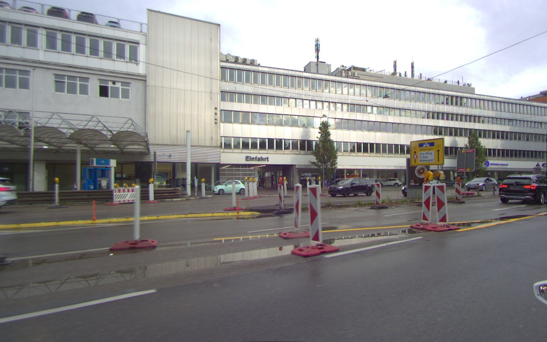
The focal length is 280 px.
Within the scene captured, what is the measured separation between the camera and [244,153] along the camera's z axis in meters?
39.2

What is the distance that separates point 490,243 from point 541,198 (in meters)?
16.1

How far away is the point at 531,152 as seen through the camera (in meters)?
62.1

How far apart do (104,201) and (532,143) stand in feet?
255

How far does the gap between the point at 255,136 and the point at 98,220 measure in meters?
34.0

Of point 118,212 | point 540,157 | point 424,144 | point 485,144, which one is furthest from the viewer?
point 540,157

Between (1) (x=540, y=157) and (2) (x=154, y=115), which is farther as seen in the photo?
(1) (x=540, y=157)

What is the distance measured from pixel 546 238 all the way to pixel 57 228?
42.5 feet

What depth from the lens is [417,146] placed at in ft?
56.2

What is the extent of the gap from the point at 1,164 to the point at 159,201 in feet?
83.4

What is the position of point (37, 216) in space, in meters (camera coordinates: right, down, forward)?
(-8.87, 1.56, 10.42)

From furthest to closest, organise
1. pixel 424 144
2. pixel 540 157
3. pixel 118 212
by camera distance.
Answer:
pixel 540 157 → pixel 424 144 → pixel 118 212

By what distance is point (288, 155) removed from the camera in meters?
41.3

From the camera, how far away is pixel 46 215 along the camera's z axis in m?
10.9

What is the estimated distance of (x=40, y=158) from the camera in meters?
26.5

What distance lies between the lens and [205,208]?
12.6 meters

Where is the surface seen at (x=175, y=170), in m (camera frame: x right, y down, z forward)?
(-12.26, -0.34, 34.43)

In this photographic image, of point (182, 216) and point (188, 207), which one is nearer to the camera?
point (182, 216)

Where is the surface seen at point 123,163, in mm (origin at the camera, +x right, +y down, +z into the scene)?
(-17647, -1075, 32537)

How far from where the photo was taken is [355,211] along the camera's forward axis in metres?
11.5

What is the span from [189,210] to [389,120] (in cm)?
4346

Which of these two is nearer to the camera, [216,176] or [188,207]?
[188,207]

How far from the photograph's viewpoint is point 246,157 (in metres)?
39.1
